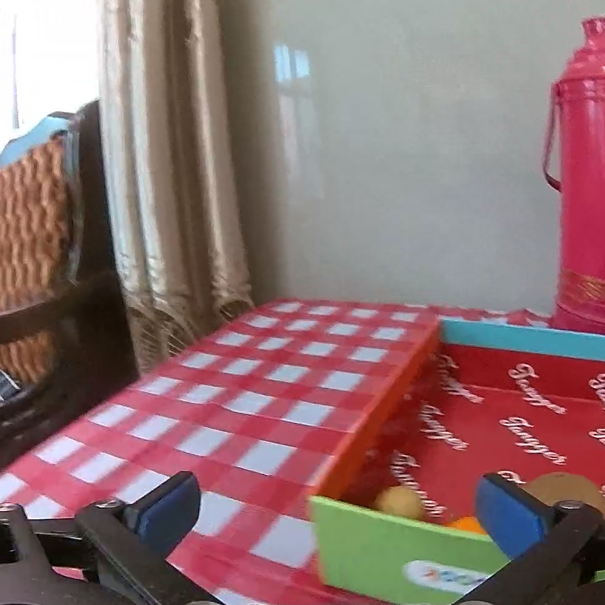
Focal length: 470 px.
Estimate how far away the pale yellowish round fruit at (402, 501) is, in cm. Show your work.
Real span ≈ 2.4 cm
Endpoints: (377, 496), (423, 506)
Span in the image = √((423 − 377)² + (506 − 496)²) = 47 px
Distance from the camera = focal length × real span / span in the image = 470 × 2.4 / 47 = 24.0 cm
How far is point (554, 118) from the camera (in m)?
0.41
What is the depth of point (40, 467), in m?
0.31
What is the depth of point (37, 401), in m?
0.65
